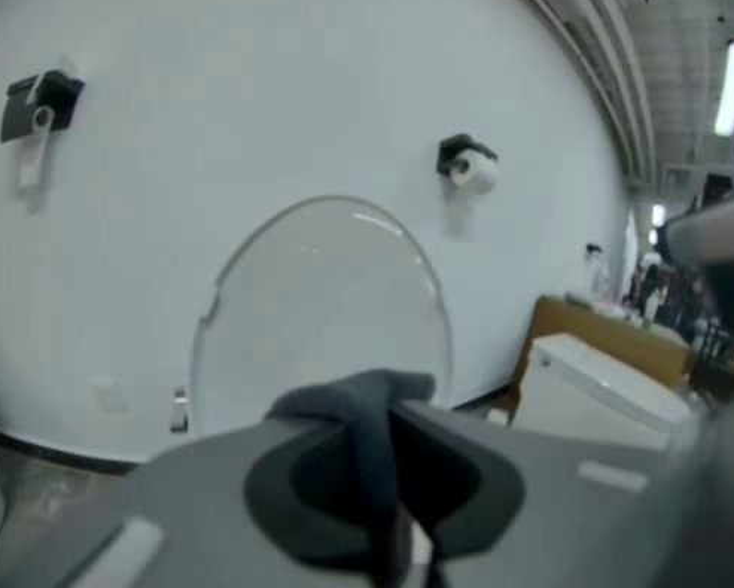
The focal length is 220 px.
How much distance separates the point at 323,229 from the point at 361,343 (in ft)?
0.490

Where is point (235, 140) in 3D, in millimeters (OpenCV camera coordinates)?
(-269, -311, 367)

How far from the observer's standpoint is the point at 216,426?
0.209m

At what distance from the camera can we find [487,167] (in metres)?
0.505

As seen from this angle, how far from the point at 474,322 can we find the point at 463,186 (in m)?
0.521

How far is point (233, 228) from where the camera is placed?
416mm

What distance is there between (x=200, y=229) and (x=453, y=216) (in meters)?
0.673

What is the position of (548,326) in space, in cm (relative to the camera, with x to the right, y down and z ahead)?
(96.5, 17.8, 99.0)

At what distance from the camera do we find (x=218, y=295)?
7.77 inches

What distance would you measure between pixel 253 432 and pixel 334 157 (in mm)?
536

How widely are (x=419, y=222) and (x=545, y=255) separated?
897 mm

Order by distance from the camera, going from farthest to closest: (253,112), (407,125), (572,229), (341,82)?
(572,229) > (407,125) > (341,82) > (253,112)

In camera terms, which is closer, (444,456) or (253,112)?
(444,456)

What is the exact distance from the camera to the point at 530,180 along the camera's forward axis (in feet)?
2.596

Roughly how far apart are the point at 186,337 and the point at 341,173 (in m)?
0.515

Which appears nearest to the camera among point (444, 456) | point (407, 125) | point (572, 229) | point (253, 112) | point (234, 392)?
point (444, 456)

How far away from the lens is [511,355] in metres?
1.073

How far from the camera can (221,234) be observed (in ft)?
1.341

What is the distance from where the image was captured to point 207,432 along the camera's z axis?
0.204 meters

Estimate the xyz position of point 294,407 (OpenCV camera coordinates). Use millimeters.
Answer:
(-30, 46, 84)

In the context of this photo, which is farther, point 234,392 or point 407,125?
point 407,125

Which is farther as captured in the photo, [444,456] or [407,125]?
[407,125]

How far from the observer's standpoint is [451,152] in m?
0.551
